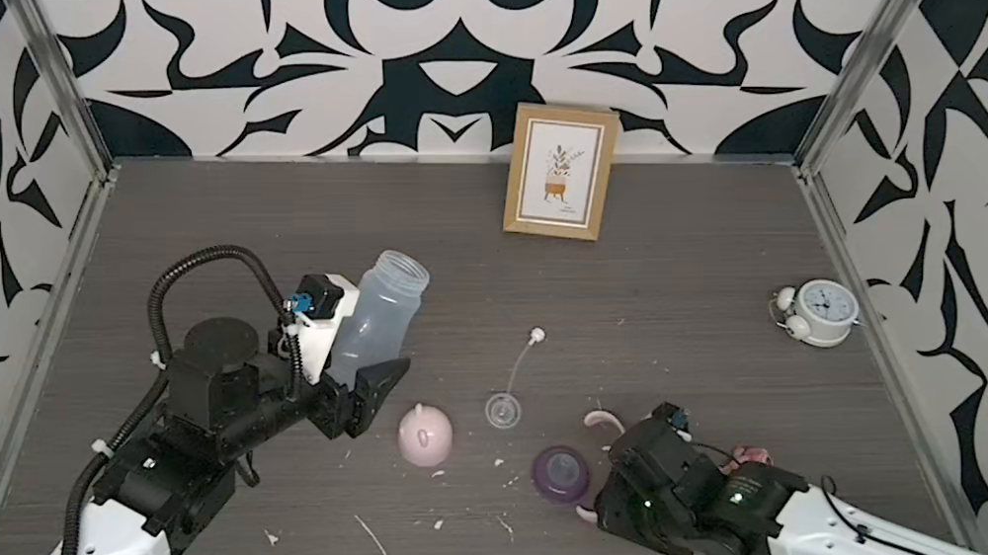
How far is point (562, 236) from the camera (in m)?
1.114
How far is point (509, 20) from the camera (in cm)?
107.9
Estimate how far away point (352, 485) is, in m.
0.899
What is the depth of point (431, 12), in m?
1.062
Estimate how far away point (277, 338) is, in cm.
69.7
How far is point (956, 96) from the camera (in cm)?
94.2
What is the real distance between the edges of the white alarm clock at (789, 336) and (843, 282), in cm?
10.9
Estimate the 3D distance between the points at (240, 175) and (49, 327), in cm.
36.9
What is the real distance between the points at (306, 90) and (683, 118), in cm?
60.6
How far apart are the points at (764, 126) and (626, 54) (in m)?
0.289
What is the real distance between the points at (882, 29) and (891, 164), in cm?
19.1
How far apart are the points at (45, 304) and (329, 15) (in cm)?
59.8
